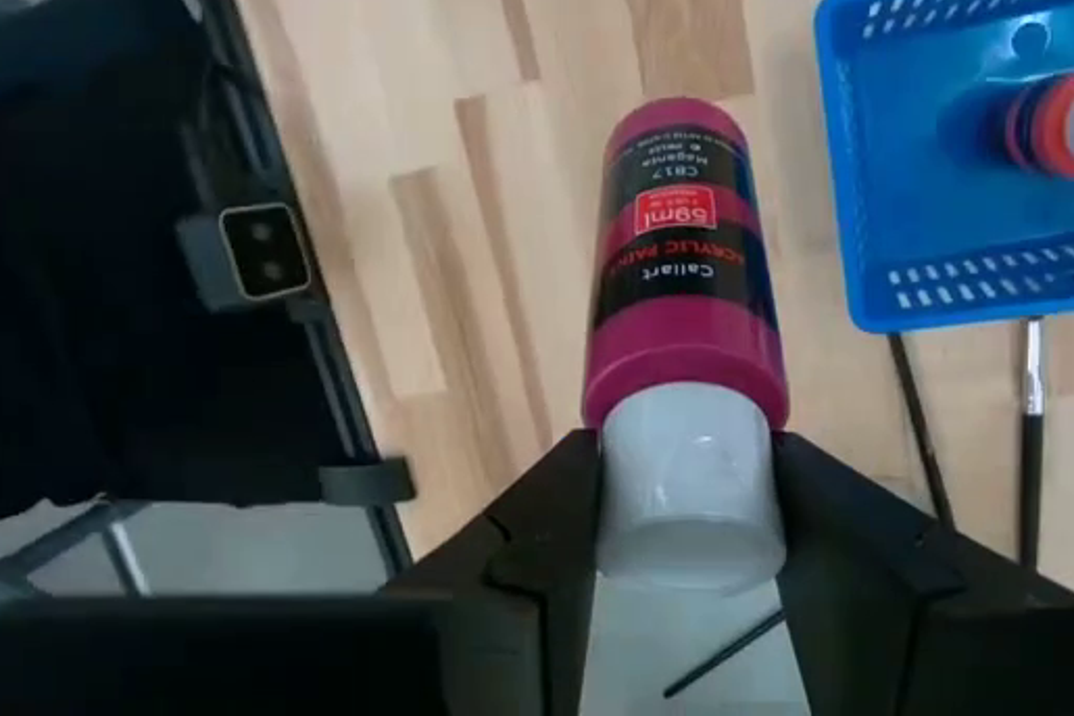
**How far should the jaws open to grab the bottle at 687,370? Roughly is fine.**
31 mm

